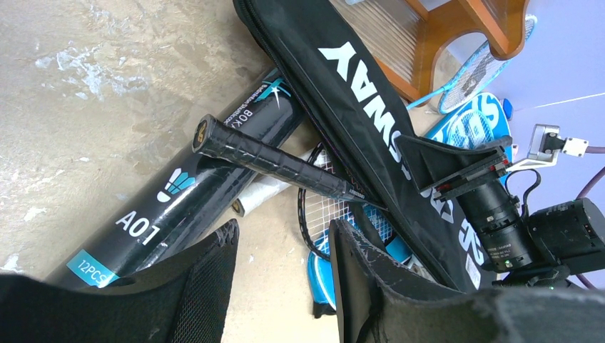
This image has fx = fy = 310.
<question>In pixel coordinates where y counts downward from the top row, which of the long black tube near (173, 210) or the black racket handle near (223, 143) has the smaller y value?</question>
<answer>The black racket handle.</answer>
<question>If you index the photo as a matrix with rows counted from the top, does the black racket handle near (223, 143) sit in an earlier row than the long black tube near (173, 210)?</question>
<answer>Yes.</answer>
